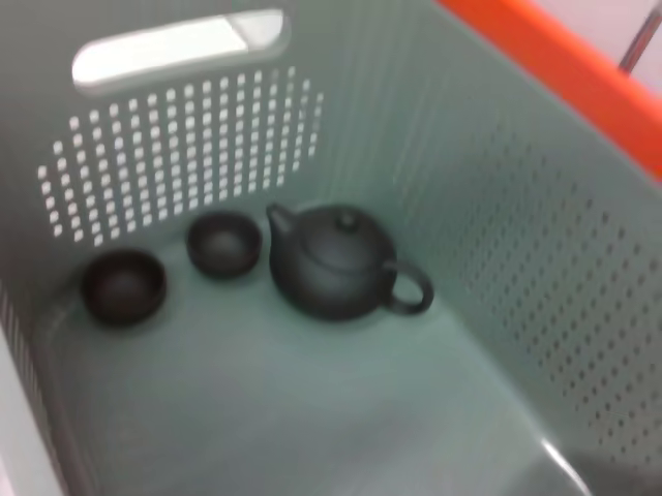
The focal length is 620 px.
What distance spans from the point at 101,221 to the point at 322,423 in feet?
0.574

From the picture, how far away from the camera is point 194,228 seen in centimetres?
40.9

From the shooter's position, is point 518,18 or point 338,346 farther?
point 338,346

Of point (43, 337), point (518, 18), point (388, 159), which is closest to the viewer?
point (518, 18)

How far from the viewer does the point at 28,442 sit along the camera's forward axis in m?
0.177

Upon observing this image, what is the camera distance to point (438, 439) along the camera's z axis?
1.214 feet

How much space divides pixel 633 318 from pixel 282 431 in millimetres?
195

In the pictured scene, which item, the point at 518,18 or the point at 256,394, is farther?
the point at 256,394

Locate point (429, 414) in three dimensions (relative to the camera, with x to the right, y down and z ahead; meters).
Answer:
(0.056, 0.098, 0.380)

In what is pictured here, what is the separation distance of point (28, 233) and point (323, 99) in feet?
0.625

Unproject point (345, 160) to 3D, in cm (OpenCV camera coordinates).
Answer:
(0.6, -6.6, 44.8)

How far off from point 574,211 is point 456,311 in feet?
0.424

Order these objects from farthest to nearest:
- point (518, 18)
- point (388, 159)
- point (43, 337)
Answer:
point (388, 159)
point (43, 337)
point (518, 18)

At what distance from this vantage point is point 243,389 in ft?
1.212

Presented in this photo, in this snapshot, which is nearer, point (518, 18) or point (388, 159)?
point (518, 18)

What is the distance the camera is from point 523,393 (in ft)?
1.295

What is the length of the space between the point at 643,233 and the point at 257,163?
0.233m

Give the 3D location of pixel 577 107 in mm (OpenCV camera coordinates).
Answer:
(115, -69, 303)

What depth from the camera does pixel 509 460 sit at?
36.9cm

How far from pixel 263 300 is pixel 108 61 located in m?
0.253

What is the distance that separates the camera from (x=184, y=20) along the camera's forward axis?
312 mm

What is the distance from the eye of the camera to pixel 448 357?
1.340ft

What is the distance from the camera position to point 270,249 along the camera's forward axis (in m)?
0.435
